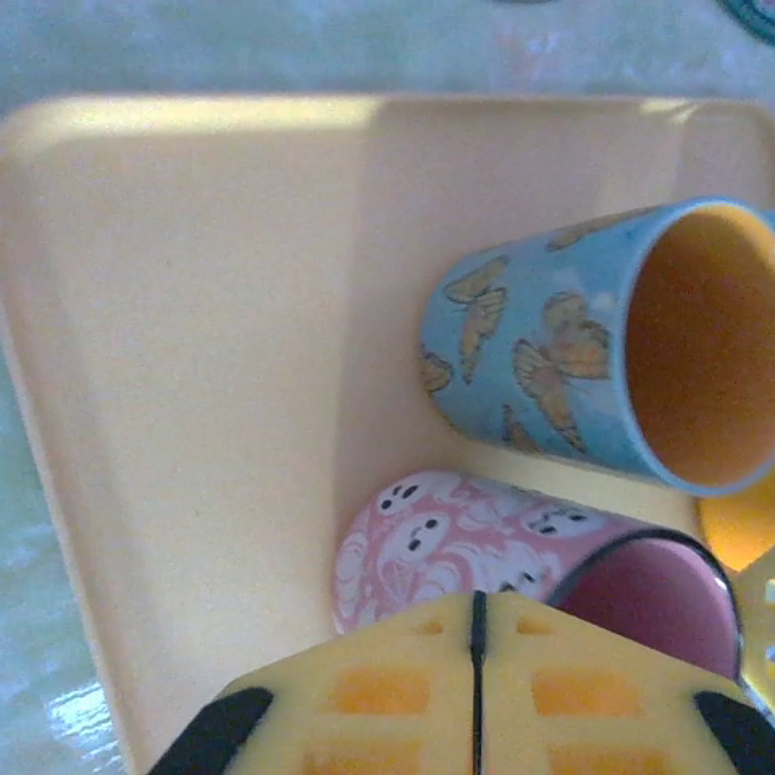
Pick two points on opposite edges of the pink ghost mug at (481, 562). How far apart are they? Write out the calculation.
Physical size: about 13.3 cm
Edges: (340, 545), (730, 592)
Apparent size = sqrt((730 - 340)^2 + (592 - 545)^2) = 393 px
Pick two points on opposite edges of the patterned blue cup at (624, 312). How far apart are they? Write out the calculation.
Physical size: about 7.3 cm
Edges: (586, 461), (651, 208)
Apparent size = sqrt((651 - 586)^2 + (461 - 208)^2) = 261 px
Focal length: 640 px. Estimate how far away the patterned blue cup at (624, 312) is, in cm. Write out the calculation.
Distance from the camera = focal length * physical size / apparent size = 640 * 7.3 / 261 = 17.9 cm
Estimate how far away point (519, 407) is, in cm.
20.0
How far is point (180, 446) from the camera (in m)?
0.209
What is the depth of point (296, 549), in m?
0.232
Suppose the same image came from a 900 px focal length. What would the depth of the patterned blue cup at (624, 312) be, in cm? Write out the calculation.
Distance from the camera = focal length * physical size / apparent size = 900 * 7.3 / 261 = 25.2 cm
